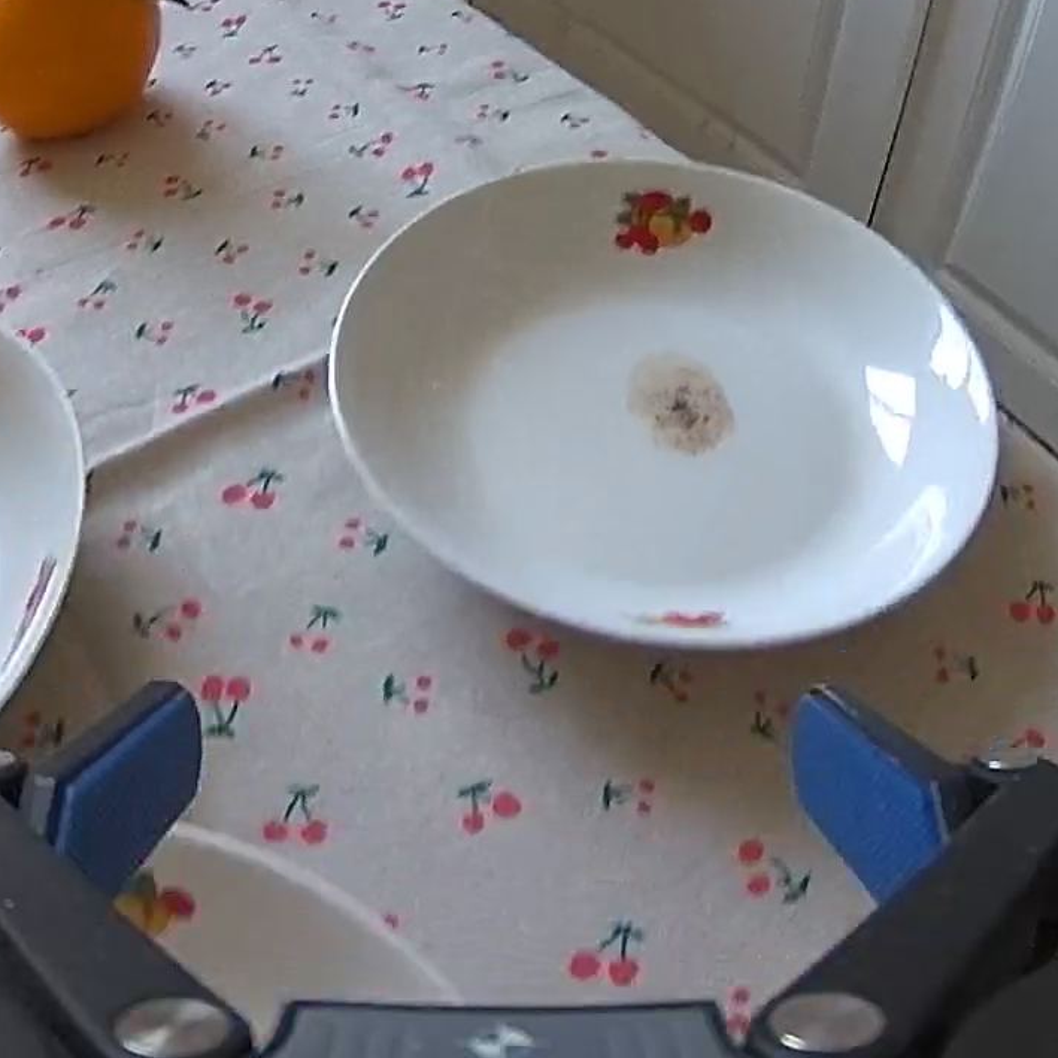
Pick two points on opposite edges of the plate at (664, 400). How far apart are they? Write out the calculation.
Physical size ≈ 18.0 cm
Edges: (332, 380), (996, 422)
Size in the image = sqrt((996 - 332)^2 + (422 - 380)^2) = 665 px
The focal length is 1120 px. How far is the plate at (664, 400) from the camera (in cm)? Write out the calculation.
Distance from the camera = focal length * physical size / size in the image = 1120 * 18.0 / 665 = 30.3 cm
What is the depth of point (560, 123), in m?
0.43
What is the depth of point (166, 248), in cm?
37.0
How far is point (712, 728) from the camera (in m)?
0.26
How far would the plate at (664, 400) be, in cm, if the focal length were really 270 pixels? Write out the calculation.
Distance from the camera = focal length * physical size / size in the image = 270 * 18.0 / 665 = 7.3 cm
